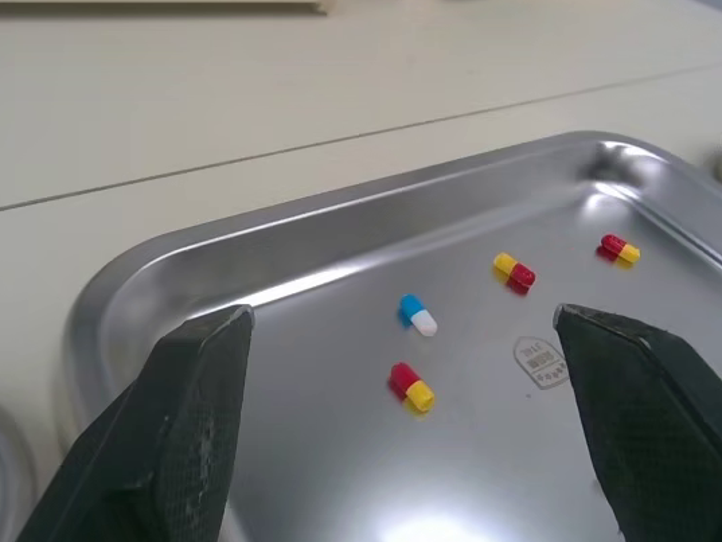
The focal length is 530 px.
1. Is the point at (631,215) nearer to the point the photo was taken from than the point at (261,537)?
Nope.
2. What's the length of the vector from the point at (261,537) to the point at (26,219) (cm)?
17
3. The point at (629,468) and the point at (26,219): how much farther off is the second one (cm)?
15
4. Say how far the point at (383,144) is from the point at (631,215). (in cm)
14
